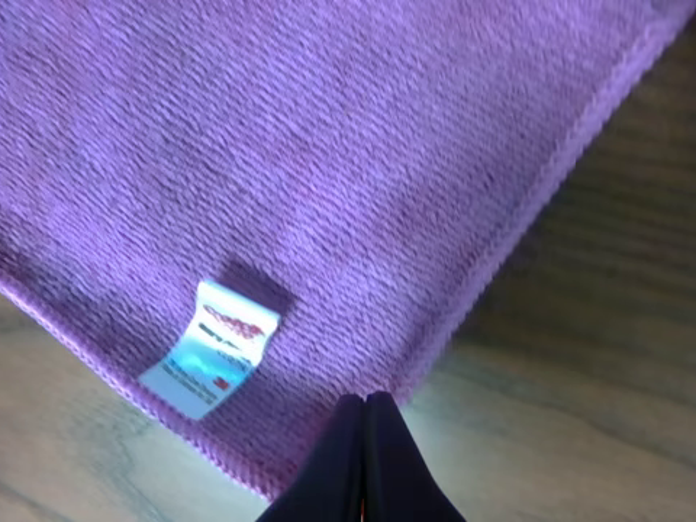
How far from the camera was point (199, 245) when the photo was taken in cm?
11.9

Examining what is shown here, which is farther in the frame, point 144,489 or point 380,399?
point 144,489

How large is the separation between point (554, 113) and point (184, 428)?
0.12 metres

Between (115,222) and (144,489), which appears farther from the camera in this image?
(144,489)

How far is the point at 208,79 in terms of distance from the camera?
112 millimetres

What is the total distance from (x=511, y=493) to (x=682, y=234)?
0.07 meters

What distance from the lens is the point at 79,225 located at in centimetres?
12.7

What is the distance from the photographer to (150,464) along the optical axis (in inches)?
5.62

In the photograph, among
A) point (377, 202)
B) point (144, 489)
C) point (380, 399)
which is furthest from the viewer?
point (144, 489)

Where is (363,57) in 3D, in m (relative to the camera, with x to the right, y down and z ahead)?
(0.003, -0.045, 0.104)

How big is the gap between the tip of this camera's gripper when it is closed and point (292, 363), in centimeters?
3.0

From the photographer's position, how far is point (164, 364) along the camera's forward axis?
0.12 metres

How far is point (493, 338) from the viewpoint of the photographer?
0.368ft

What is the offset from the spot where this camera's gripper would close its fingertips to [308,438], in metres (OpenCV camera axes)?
(-0.013, 0.011, 0.025)

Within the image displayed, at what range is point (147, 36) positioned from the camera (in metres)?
0.11

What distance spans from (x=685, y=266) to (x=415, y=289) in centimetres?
5.9

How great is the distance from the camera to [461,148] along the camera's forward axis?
0.10 metres

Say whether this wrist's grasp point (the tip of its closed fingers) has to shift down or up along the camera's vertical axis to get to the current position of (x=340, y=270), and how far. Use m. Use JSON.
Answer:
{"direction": "up", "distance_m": 0.032}

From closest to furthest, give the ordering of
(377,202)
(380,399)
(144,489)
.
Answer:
(380,399) < (377,202) < (144,489)

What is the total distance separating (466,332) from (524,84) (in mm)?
58

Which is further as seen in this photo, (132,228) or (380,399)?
(132,228)

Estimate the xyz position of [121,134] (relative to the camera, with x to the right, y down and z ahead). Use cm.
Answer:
(-5.7, -3.2, 12.0)

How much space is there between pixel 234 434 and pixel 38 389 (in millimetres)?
70

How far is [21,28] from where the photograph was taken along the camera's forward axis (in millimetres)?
121

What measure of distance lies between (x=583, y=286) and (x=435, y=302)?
34 millimetres

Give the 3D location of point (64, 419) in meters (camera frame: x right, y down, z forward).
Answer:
(-0.087, 0.049, 0.147)

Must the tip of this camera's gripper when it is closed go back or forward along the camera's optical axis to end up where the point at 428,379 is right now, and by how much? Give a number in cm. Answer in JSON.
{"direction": "forward", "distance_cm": 2.2}
